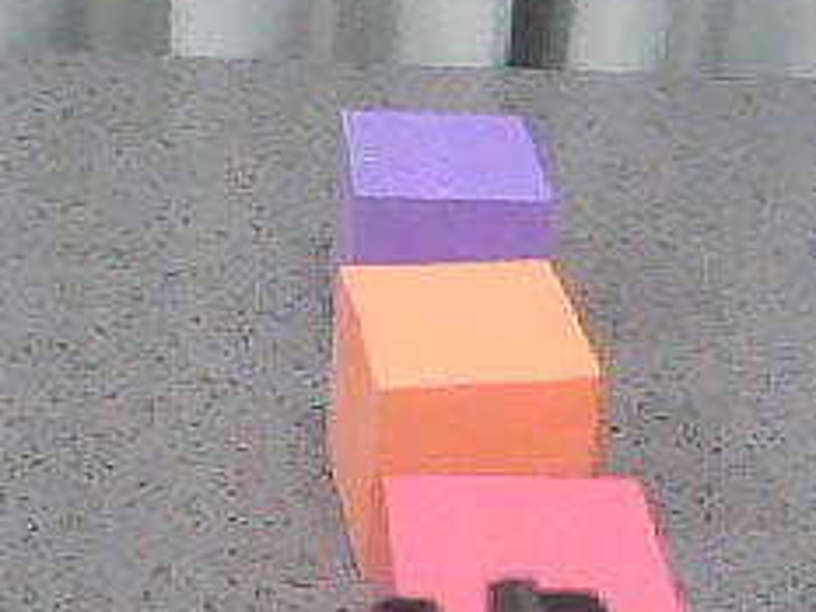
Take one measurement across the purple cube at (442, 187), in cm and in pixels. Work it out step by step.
Actual size: about 6.3 cm
Edges: (341, 187), (548, 187)
Apparent size = 548 - 341 = 207 px
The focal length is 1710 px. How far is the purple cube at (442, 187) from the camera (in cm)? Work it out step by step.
Depth = focal length * actual size / apparent size = 1710 * 6.3 / 207 = 52.0 cm
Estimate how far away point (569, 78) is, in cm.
74.3
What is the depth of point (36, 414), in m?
0.494
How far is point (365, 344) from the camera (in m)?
0.432
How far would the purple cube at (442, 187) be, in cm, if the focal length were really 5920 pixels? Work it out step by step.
Depth = focal length * actual size / apparent size = 5920 * 6.3 / 207 = 180.2 cm
